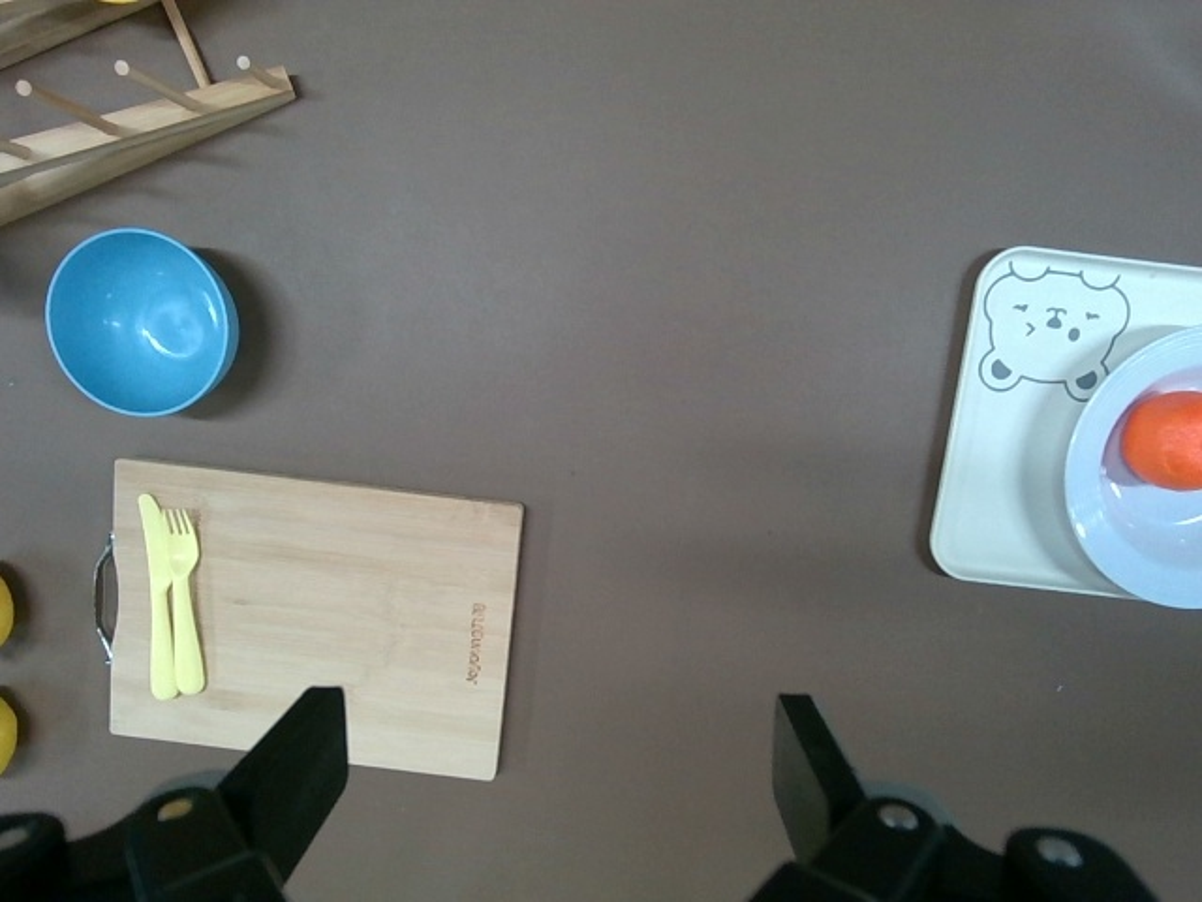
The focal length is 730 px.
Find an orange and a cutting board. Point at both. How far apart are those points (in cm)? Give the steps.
Orange: at (1161, 431), depth ≈ 53.0 cm
Cutting board: at (372, 592), depth ≈ 59.2 cm
Difference in the image plane ≈ 61.2 cm
Depth difference = 59.2 − 53.0 = 6.2 cm
Straight-line distance = √(difference in the image plane² + depth difference²) = √(61.2² + 6.2²) = 61.5 cm
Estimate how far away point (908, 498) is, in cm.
59.1
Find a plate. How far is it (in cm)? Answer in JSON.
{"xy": [1137, 530], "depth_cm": 58.8}
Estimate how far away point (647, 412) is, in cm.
58.3
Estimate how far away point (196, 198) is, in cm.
56.5
